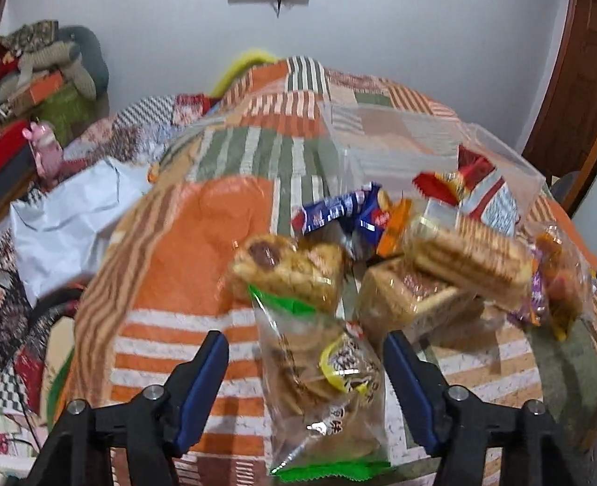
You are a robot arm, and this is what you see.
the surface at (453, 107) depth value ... 63in
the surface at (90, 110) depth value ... 45in
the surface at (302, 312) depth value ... 5in
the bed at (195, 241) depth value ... 10in
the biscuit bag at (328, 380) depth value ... 4in
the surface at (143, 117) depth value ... 33in
